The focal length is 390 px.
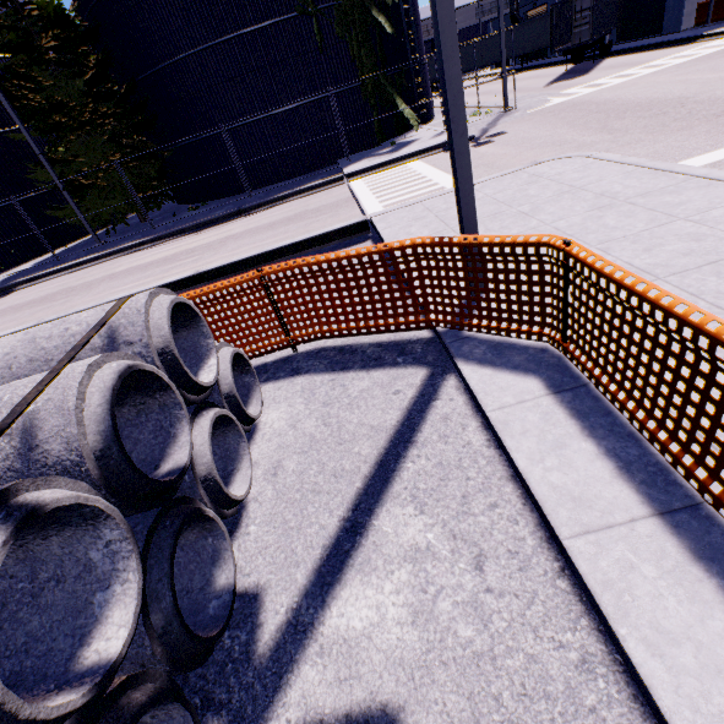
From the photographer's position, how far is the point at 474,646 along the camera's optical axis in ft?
7.43

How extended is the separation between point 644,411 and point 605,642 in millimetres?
1571

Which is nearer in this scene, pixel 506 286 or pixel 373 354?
pixel 506 286

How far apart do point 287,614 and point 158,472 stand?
1.34 meters

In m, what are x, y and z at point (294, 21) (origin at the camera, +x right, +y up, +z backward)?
(-2.96, 14.99, -17.45)

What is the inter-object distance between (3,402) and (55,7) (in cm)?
2360

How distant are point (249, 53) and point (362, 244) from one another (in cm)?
1437

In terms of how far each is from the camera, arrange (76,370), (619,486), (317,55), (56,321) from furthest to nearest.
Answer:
1. (317,55)
2. (56,321)
3. (619,486)
4. (76,370)

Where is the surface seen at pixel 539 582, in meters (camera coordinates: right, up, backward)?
(1.11, -1.38, -2.44)

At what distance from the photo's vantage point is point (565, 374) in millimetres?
3630

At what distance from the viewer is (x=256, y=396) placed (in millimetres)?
4803

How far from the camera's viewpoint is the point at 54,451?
2.07m

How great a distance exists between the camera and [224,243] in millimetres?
13212

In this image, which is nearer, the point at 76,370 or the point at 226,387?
the point at 76,370

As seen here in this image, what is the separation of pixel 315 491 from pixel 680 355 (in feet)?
9.43

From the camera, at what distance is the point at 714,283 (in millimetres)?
4101

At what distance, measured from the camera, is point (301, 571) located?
2.93m

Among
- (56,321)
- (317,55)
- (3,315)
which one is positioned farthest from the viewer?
(317,55)

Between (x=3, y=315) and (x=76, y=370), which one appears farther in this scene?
(x=3, y=315)

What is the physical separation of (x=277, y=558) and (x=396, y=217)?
26.3ft

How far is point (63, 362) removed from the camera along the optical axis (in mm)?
2420

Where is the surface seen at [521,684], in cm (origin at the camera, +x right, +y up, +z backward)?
(85, -172, -207)

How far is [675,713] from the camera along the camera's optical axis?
174 cm
